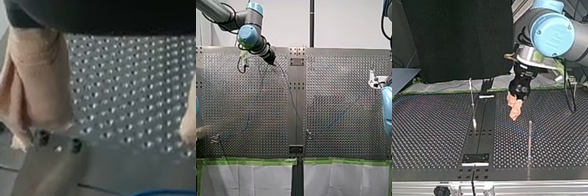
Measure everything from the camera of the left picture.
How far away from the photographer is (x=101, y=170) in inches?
16.45

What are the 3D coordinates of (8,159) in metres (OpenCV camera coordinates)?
(-0.076, 0.052, 0.406)

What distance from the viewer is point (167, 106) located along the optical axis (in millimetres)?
513

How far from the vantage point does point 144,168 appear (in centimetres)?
42.9

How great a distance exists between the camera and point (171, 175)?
1.411 feet

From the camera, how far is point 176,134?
1.577ft

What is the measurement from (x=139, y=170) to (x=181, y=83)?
0.166 meters

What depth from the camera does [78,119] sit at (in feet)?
1.532

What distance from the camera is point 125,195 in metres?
0.400

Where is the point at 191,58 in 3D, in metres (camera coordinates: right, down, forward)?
(0.122, -0.052, 0.610)

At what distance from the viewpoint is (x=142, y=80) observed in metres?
0.545

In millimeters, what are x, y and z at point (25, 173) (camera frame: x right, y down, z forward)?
(-59, 62, 391)

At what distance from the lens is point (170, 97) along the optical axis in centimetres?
52.9
